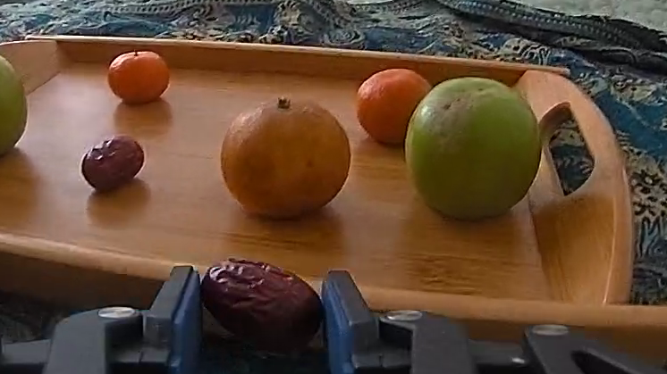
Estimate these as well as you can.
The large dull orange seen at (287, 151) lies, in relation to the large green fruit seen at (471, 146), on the left side of it in the image.
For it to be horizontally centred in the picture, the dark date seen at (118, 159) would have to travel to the right.
